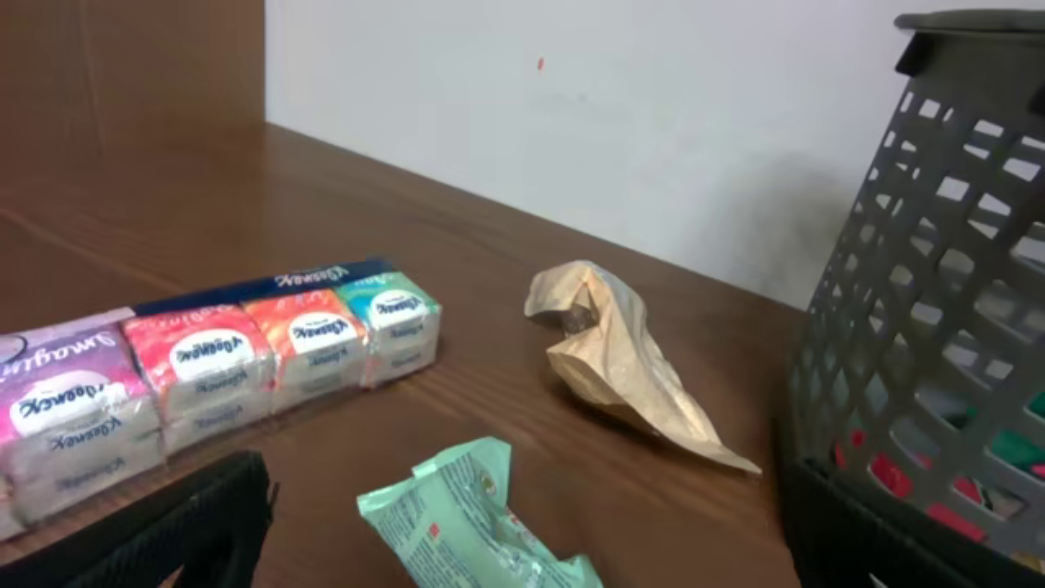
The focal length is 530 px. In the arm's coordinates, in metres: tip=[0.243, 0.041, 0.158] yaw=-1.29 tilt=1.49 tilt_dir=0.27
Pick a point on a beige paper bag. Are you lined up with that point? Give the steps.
Beige paper bag: at (611, 365)
Where the gripper would land, going straight down: below the image
Gap right in the image: about 0.086 m
Gap up in the image: about 0.207 m
Image right, in the arm's axes = (cos(yaw), sin(yaw)) = (cos(-1.29), sin(-1.29)) = (0.277, -0.961)
Image up, in the arm's axes = (-sin(yaw), cos(yaw)) = (0.961, 0.277)
Move = gap right * image right + gap up * image up = 0.086 * (0.277, -0.961) + 0.207 * (0.961, 0.277) = (0.223, -0.025) m
Goal = tip + move = (0.243, 0.041) + (0.223, -0.025) = (0.466, 0.016) m
Distance to move = sqrt(0.223^2 + (-0.025)^2) = 0.224 m
Lined up (within 0.02 m)? 0.224 >= 0.02, so no
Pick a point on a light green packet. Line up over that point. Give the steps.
Light green packet: at (441, 516)
Where the gripper would land, going straight down: below the image
Gap right in the image: about -0.006 m
Gap up in the image: about 0.087 m
Image right, in the arm's axes = (cos(yaw), sin(yaw)) = (cos(-1.29), sin(-1.29)) = (0.277, -0.961)
Image up, in the arm's axes = (-sin(yaw), cos(yaw)) = (0.961, 0.277)
Move = gap right * image right + gap up * image up = -0.006 * (0.277, -0.961) + 0.087 * (0.961, 0.277) = (0.082, 0.030) m
Goal = tip + move = (0.243, 0.041) + (0.082, 0.030) = (0.325, 0.071) m
Distance to move = sqrt(0.082^2 + 0.030^2) = 0.087 m
Lined up to begin with (within 0.02 m)? 0.087 >= 0.02, so no
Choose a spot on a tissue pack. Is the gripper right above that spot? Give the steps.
Tissue pack: at (311, 327)
Where the gripper would land, going straight down: below the image
Gap right in the image: about -0.096 m
Gap up in the image: about 0.180 m
Image right, in the arm's axes = (cos(yaw), sin(yaw)) = (cos(-1.29), sin(-1.29)) = (0.277, -0.961)
Image up, in the arm's axes = (-sin(yaw), cos(yaw)) = (0.961, 0.277)
Move = gap right * image right + gap up * image up = -0.096 * (0.277, -0.961) + 0.180 * (0.961, 0.277) = (0.146, 0.142) m
Goal = tip + move = (0.243, 0.041) + (0.146, 0.142) = (0.389, 0.183) m
Distance to move = sqrt(0.146^2 + 0.142^2) = 0.204 m
Lined up (within 0.02 m)? 0.204 >= 0.02, so no
